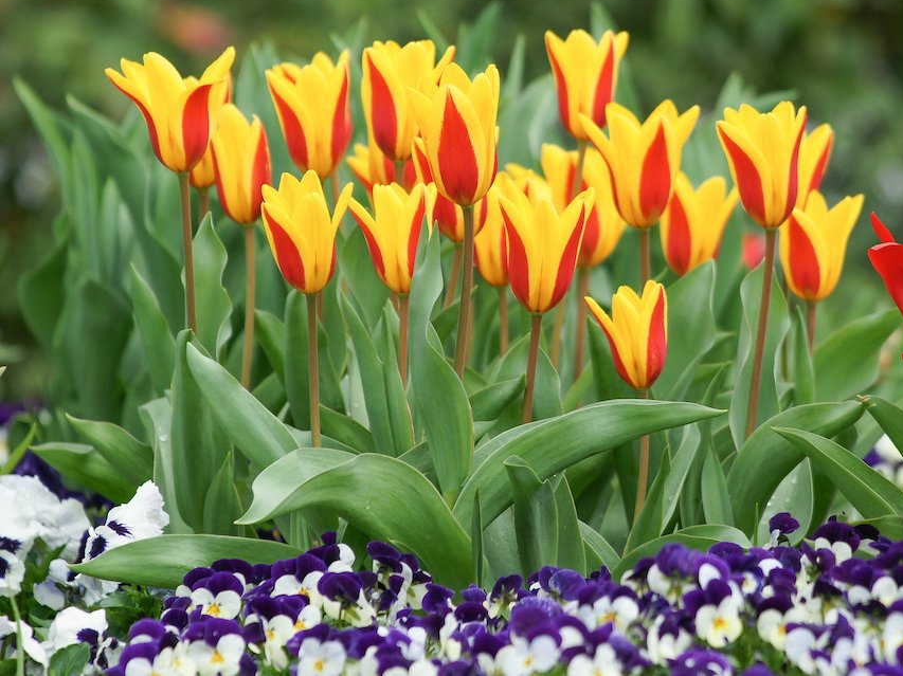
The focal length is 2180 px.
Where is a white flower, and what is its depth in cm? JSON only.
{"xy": [129, 522], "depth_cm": 103.0}
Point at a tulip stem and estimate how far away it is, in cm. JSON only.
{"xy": [761, 333], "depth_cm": 105.6}
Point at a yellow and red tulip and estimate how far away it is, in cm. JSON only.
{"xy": [459, 132], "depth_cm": 97.5}
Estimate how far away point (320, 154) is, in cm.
111.2
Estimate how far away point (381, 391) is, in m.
1.037
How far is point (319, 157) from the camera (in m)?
1.112
